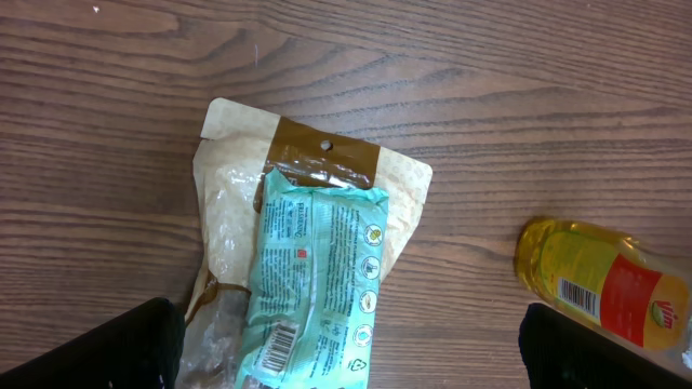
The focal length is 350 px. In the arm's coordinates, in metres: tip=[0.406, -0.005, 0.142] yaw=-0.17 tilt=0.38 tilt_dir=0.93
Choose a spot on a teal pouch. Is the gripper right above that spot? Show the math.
Teal pouch: pixel (322, 223)
Going straight down, the gripper lands at: (312, 232)
Error right in the image ≈ 0.006 m
Error up in the image ≈ 0.005 m
Image right, in the arm's axes = (cos(yaw), sin(yaw)) = (cos(-0.17), sin(-0.17)) = (0.986, -0.169)
Image up, in the arm's axes = (-sin(yaw), cos(yaw)) = (0.169, 0.986)
Move = error right × image right + error up × image up = 0.006 × (0.986, -0.169) + 0.005 × (0.169, 0.986) = (0.007, 0.004) m
Goal = tip + move = (0.406, -0.005) + (0.007, 0.004) = (0.413, -0.001) m
Length of the move = √(0.007² + 0.004²) = 0.008 m
Lined up (within 0.02 m)? 0.008 < 0.02, so yes
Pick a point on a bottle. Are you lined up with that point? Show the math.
Bottle: pixel (611, 284)
Going straight down, the gripper lands at: (312, 232)
Error right in the image ≈ 0.168 m
Error up in the image ≈ -0.029 m
Image right, in the arm's axes = (cos(yaw), sin(yaw)) = (cos(-0.17), sin(-0.17)) = (0.986, -0.169)
Image up, in the arm's axes = (-sin(yaw), cos(yaw)) = (0.169, 0.986)
Move = error right × image right + error up × image up = 0.168 × (0.986, -0.169) + (-0.029) × (0.169, 0.986) = (0.161, -0.057) m
Goal = tip + move = (0.406, -0.005) + (0.161, -0.057) = (0.567, -0.062) m
Length of the move = √(0.161² + (-0.057)²) = 0.171 m
Lined up (within 0.02 m)? 0.171 ≥ 0.02, so no
